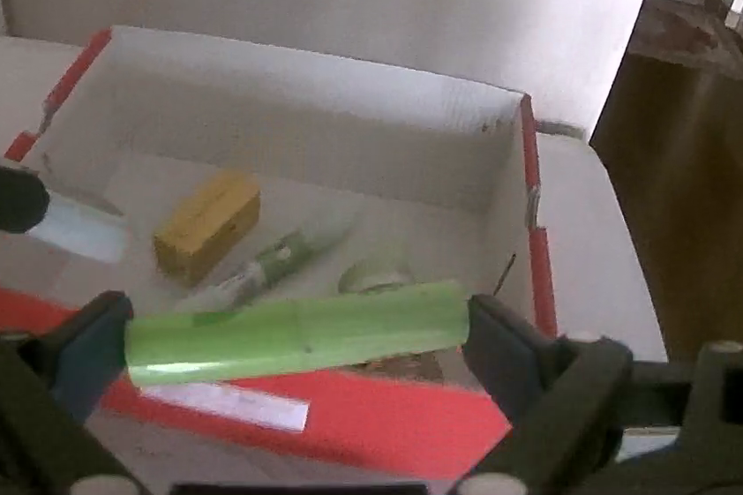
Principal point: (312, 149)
Using the camera axes x right, y down, z forward, what are the x, y, z coordinates of the green tube in cm? Answer: (0.0, 4.0, 14.2)
